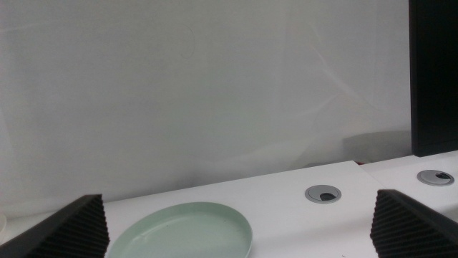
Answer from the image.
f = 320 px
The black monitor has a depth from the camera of 38 centimetres.
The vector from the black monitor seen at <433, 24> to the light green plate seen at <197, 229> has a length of 40 centimetres.
